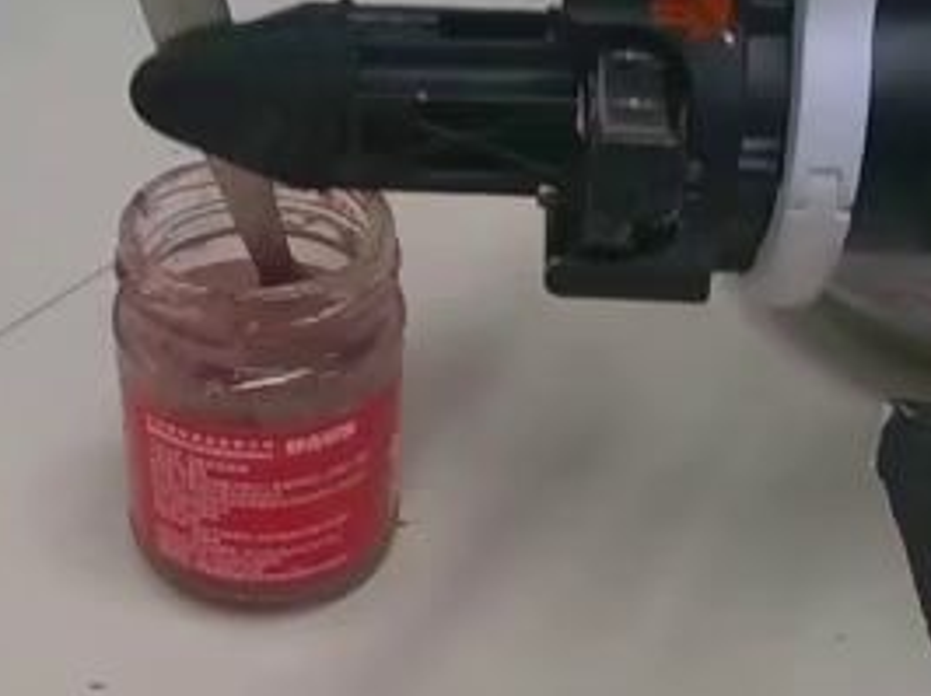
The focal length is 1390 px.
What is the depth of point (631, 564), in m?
0.295
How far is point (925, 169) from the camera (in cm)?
21.4
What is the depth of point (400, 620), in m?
0.282
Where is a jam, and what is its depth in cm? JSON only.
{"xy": [260, 386], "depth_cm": 24.5}
